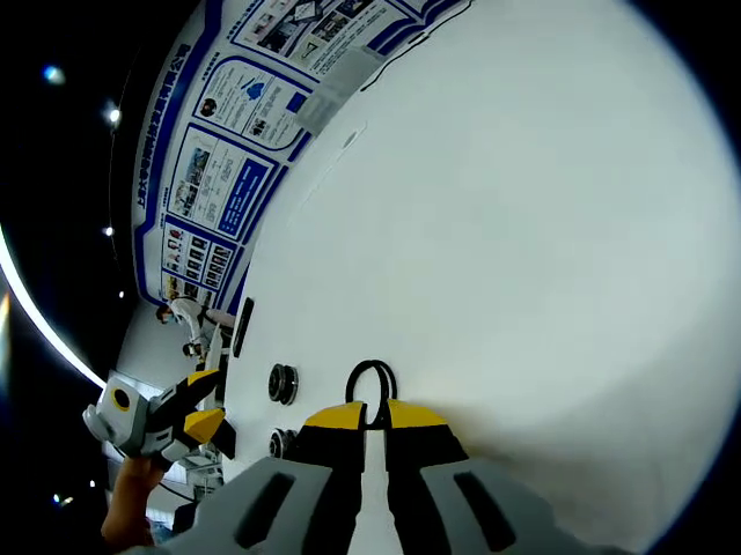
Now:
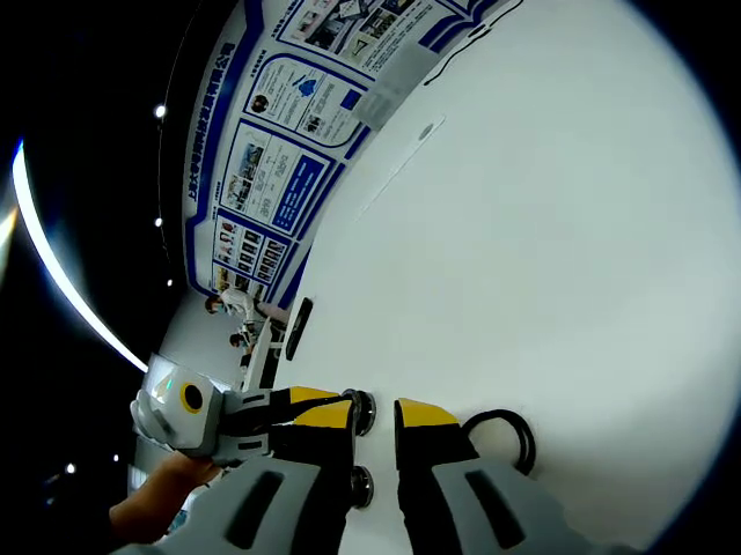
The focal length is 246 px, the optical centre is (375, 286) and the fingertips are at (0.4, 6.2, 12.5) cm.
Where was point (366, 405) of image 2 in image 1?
[290, 376]
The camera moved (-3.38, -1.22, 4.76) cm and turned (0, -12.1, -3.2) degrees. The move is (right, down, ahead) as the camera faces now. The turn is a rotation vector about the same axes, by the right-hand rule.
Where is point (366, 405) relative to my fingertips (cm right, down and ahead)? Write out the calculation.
In image 1: (290, 376)
Lens distortion: small
With the camera's turn undone = (290, 376) rotated by (0, 12.1, 3.2) degrees = (340, 368)
Disparity in y = 368 - 405 = -37 px
Pixels from centre = 368 - 286 = 82 px
Depth = (focal length × move down - pixels from centre × move ahead) / disparity = (246 × (-1.22) - 82 × 4.76) / (-37) = (-300.12 - 390.32) / (-37) = -690.44 / (-37) = 18.7 cm
Right of the camera ≈ -0.7 cm
Down from the camera ≈ 9.9 cm
From the fingertips = (right, down, depth) - fingertips = (-0.7, 9.9, 18.7) - (0.4, 6.2, 12.5) = (-1.1, 3.7, 6.2) cm
If I closed now, would that point be between the fingertips? no
